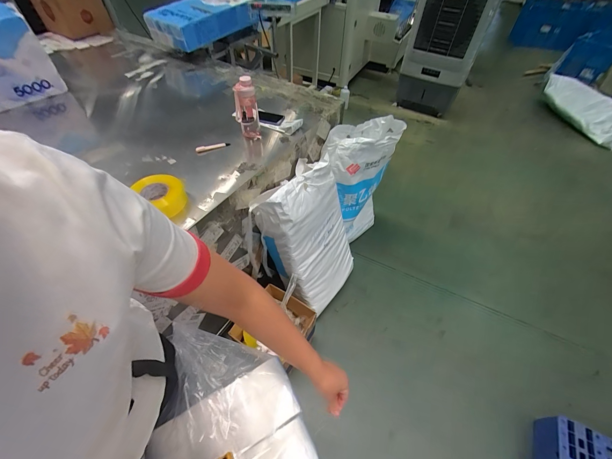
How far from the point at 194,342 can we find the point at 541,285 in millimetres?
2012

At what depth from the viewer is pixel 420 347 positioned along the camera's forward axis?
1460 mm

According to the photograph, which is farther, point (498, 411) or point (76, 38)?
point (76, 38)

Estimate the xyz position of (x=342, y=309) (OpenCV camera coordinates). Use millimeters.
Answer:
(207, 449, 1540)

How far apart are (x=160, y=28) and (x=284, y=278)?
1.655 m

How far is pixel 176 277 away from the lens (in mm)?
307

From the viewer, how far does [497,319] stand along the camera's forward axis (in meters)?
1.533

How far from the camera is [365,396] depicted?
51.58 inches

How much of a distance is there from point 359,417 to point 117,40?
9.549 ft

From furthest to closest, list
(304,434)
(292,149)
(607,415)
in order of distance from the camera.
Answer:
(607,415) → (292,149) → (304,434)

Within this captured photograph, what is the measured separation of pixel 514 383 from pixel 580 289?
855 millimetres

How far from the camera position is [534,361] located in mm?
1392

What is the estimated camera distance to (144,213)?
0.254 metres

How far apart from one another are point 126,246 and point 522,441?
1706mm

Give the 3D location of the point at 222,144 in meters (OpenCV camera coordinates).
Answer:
(-0.337, -0.345, 1.107)

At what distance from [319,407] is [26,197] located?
1.368 m

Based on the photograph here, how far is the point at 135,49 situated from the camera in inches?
79.76

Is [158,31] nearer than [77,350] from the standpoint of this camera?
No

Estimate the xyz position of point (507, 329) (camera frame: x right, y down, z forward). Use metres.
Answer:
(1.105, 0.551, 1.500)

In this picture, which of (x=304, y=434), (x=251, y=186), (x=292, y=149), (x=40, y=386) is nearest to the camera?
(x=40, y=386)

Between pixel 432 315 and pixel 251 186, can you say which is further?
pixel 432 315

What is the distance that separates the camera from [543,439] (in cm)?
115.5

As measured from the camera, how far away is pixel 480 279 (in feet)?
5.542
